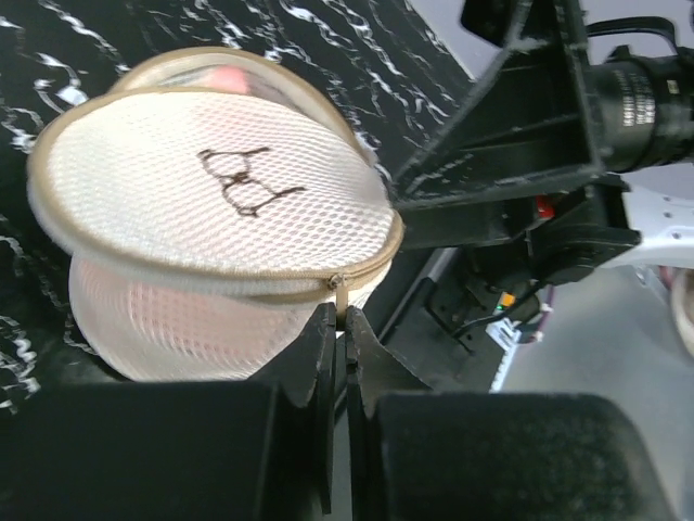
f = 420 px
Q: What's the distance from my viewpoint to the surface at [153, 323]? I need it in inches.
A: 7.8 inches
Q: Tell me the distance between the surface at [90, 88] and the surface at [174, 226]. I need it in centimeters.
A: 20.6 centimeters
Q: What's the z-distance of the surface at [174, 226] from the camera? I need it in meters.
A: 0.168 meters
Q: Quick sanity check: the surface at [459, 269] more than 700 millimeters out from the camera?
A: no
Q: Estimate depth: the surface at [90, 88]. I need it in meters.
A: 0.299 meters
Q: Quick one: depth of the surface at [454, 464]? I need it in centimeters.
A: 3.7 centimeters
